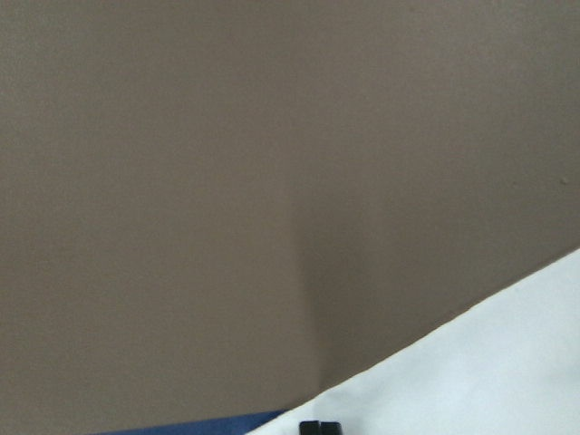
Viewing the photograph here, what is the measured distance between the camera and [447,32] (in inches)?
6.77

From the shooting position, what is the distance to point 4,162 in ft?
0.533

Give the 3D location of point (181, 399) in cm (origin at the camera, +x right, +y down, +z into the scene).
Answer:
(-4.2, 6.9, 16.2)

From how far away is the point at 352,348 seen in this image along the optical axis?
0.541ft

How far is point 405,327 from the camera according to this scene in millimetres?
166

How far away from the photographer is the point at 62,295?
161mm

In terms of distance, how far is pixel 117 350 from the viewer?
161 millimetres

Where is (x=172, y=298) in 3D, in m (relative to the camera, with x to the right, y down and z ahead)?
(-0.046, 0.030, 0.163)

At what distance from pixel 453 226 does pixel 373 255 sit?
0.112 ft

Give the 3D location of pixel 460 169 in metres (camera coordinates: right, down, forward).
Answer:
(0.069, -0.020, 0.170)

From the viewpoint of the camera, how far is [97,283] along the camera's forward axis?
0.162 meters

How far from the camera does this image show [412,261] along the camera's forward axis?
16.7cm

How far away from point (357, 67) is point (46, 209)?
0.440ft

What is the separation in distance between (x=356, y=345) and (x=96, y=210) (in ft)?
0.374

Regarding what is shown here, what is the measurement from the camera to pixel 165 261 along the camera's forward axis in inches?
6.44

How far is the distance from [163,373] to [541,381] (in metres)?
0.147

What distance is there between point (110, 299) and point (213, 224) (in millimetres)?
49
